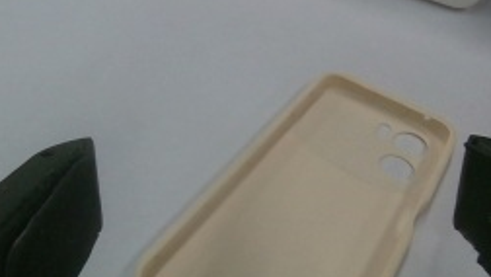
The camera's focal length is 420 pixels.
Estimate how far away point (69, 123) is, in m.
0.218
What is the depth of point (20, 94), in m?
0.229
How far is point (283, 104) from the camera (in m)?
0.244
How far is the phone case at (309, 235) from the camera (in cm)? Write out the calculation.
True size ≈ 8.7 cm
Opposite edges: (208, 188), (396, 276)
Size in pixels = sqrt((396 - 208)^2 + (276 - 188)^2) = 208 px
Depth = focal length * true size / size in pixels = 420 * 8.7 / 208 = 17.6 cm
